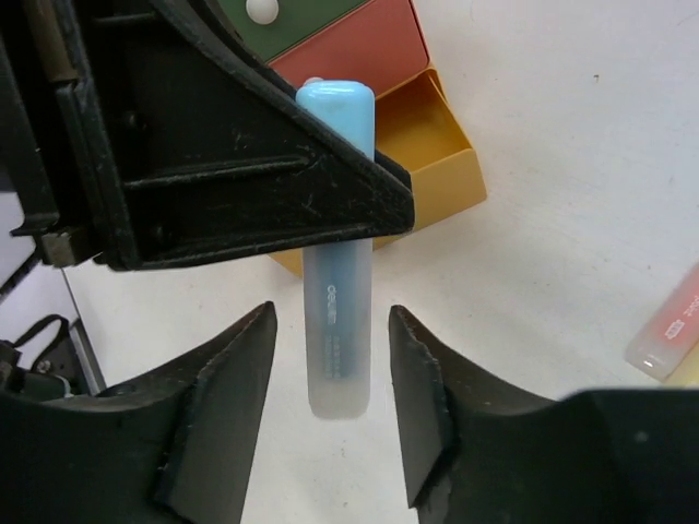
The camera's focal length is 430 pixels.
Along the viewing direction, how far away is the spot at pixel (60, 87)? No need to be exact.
10 centimeters.
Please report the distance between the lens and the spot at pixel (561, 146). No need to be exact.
35 centimeters.
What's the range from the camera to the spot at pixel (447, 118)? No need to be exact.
38 centimeters.
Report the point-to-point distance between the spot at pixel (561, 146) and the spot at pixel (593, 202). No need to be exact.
6 centimeters.
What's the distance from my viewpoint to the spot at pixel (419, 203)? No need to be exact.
34 centimeters.
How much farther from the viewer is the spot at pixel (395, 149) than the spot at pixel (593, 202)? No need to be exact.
11 centimeters.
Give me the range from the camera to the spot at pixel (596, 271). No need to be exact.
29 centimeters.
